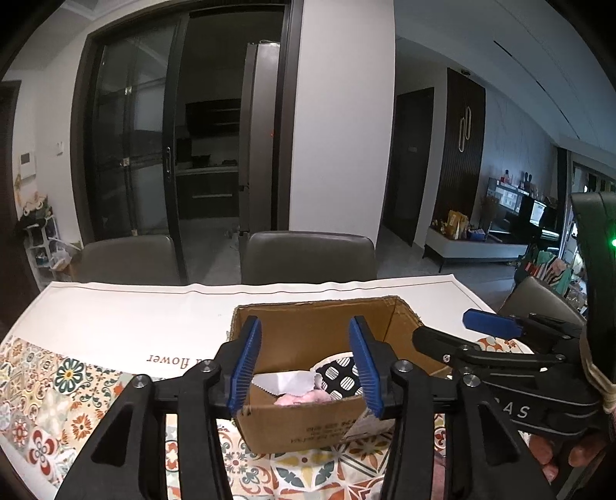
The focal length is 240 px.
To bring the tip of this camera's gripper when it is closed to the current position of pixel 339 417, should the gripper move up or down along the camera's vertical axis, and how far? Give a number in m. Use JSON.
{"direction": "down", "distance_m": 0.117}

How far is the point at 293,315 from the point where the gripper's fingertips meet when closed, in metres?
0.179

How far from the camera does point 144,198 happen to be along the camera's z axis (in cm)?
127.3

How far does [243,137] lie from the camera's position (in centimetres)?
134.4

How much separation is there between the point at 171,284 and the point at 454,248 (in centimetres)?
247.9

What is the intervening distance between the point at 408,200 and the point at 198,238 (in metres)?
2.720

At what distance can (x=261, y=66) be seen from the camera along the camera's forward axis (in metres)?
1.081

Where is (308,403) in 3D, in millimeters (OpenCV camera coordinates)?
(3, 119, 174)

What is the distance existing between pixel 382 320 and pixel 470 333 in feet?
1.026

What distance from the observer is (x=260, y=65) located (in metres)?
1.078

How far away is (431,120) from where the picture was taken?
83.63 inches

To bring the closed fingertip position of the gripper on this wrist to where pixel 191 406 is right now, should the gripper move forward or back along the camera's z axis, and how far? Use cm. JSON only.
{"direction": "back", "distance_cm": 7.1}

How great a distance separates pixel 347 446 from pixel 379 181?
1386mm

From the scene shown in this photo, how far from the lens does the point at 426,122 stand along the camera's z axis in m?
2.226

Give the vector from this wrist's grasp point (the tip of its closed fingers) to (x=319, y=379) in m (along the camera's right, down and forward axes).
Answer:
(0.019, 0.121, 0.155)

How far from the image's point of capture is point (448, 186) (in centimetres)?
221.3

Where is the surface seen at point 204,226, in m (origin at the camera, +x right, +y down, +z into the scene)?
(-1.353, -0.470, 2.949)

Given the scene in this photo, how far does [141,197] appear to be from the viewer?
4.152 feet

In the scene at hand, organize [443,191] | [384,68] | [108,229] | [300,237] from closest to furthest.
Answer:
1. [300,237]
2. [384,68]
3. [108,229]
4. [443,191]

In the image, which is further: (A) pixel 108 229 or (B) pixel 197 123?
(B) pixel 197 123

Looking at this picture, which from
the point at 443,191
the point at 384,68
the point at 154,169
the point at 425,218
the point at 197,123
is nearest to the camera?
the point at 384,68

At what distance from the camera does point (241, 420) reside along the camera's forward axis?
171 mm

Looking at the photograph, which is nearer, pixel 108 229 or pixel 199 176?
pixel 108 229

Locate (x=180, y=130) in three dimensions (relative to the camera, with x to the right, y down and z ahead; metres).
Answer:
(-1.828, -1.917, 2.727)

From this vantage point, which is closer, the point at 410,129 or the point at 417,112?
the point at 417,112

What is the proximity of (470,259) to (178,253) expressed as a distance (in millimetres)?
2889

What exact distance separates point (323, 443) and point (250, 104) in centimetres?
161.6
